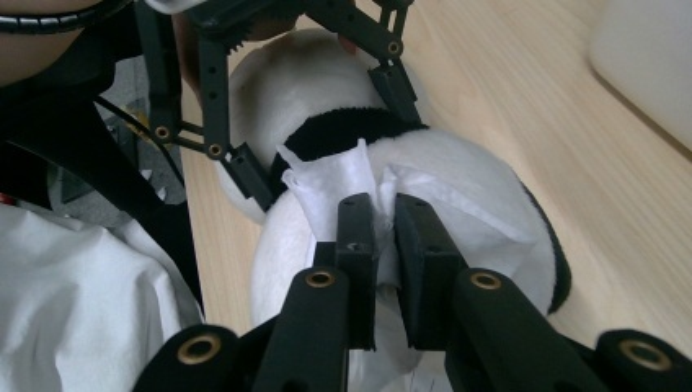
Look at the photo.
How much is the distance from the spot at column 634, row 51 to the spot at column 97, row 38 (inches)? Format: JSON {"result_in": 19.6}
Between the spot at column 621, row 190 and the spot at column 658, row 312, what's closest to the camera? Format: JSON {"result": "spot at column 658, row 312"}
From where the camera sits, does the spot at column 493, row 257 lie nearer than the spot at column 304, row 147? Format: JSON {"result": true}
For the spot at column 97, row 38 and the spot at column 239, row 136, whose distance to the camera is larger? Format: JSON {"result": "spot at column 97, row 38"}
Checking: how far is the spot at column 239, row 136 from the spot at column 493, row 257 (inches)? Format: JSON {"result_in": 5.4}
